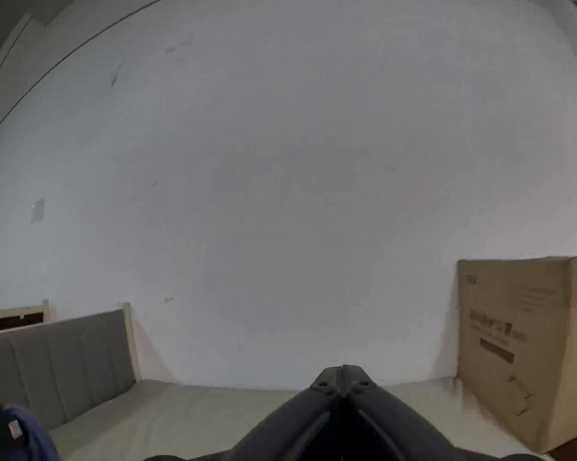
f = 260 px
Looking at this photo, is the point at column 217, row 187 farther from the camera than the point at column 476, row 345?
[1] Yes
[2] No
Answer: [1]
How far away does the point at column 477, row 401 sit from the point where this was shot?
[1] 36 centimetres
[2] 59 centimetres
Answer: [2]
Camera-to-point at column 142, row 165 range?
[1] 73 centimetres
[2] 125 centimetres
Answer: [2]
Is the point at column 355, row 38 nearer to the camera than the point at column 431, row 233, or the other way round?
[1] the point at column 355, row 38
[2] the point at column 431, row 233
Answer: [2]
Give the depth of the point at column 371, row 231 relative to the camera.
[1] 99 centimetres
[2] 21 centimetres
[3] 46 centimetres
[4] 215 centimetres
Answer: [1]
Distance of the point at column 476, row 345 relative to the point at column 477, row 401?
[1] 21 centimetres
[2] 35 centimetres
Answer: [1]
